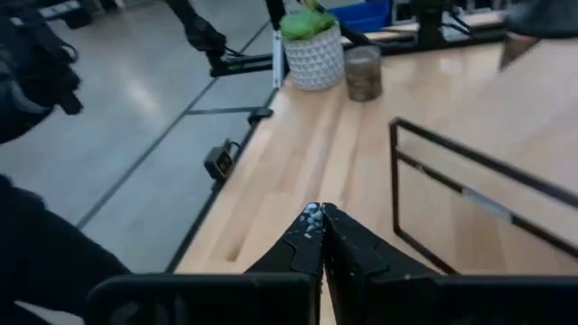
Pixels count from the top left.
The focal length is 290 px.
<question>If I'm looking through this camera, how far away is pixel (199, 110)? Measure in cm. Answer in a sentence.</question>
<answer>From the look of it, pixel (199, 110) is 287 cm from the camera.</answer>
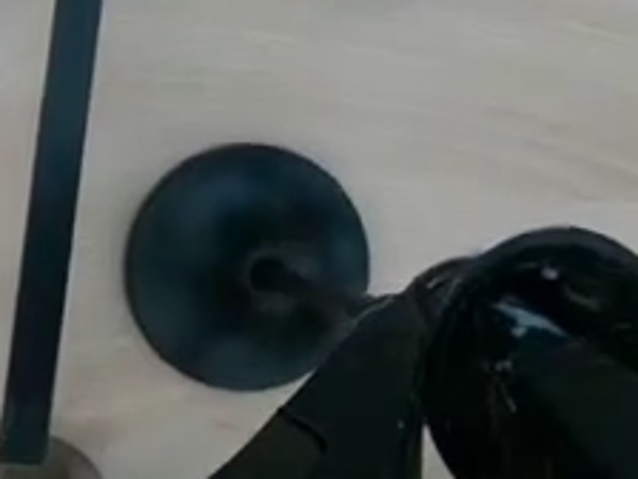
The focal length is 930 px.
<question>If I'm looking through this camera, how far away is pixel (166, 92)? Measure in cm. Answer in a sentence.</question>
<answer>From the look of it, pixel (166, 92) is 25 cm from the camera.</answer>
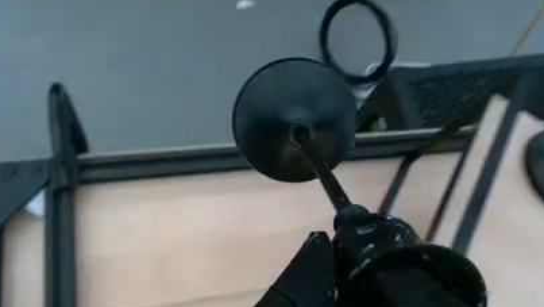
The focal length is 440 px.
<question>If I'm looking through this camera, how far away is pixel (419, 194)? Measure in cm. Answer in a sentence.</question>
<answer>From the look of it, pixel (419, 194) is 46 cm from the camera.</answer>
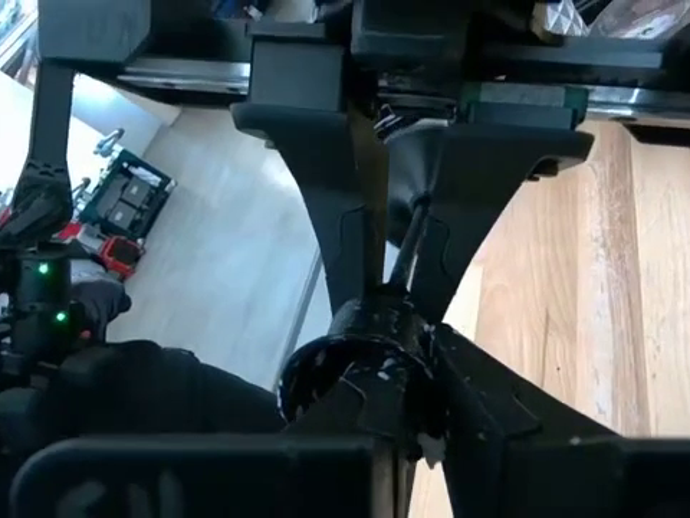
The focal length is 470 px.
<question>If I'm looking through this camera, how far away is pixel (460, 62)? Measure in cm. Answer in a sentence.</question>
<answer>From the look of it, pixel (460, 62) is 9 cm from the camera.</answer>
